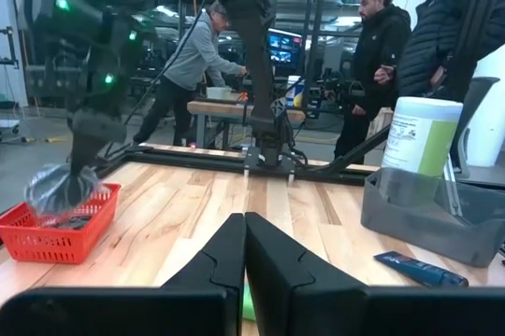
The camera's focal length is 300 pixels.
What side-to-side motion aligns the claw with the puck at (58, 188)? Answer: left by 216 millimeters
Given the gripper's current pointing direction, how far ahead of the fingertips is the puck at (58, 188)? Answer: ~258 millimeters
